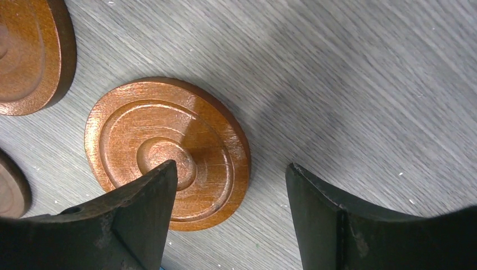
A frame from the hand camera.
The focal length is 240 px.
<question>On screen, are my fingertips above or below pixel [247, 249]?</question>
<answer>Above.</answer>
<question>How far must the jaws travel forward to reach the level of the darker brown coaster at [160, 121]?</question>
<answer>1.7 centimeters.</answer>
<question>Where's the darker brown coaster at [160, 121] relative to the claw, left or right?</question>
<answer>Left.</answer>
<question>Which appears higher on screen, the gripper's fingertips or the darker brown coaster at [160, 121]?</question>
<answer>The darker brown coaster at [160, 121].</answer>
